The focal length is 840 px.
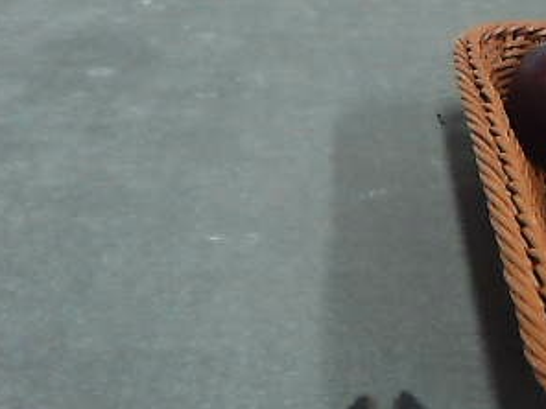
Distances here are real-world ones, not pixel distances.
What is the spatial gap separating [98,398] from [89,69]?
295 millimetres

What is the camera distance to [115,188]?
16.33 inches

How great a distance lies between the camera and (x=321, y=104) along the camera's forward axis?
491 mm

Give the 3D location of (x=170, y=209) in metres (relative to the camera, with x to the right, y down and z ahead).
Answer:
(-0.047, 0.002, 0.398)

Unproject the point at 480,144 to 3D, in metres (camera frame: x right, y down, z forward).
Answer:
(0.081, -0.024, 0.323)

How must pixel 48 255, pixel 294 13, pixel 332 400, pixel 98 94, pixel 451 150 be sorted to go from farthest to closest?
1. pixel 294 13
2. pixel 98 94
3. pixel 451 150
4. pixel 48 255
5. pixel 332 400

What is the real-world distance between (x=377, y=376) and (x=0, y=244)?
0.588 feet

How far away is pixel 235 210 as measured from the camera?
0.395 meters

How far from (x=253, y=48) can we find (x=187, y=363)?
31.0 centimetres

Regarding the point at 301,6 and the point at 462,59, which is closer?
the point at 462,59

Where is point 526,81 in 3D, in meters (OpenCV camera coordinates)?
(0.119, -0.058, 0.385)

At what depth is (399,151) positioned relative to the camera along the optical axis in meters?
0.438

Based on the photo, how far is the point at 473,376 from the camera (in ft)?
0.959

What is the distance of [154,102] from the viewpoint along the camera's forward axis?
499 millimetres

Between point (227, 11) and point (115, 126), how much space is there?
20.1 centimetres

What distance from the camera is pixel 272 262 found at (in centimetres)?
35.8

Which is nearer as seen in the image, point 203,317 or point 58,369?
point 58,369

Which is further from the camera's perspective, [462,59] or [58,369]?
[462,59]

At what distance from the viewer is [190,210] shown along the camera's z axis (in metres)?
0.396

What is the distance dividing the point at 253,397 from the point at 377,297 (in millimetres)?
70

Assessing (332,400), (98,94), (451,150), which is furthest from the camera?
(98,94)

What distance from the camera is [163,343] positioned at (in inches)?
12.50

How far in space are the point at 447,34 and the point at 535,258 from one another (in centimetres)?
36.3
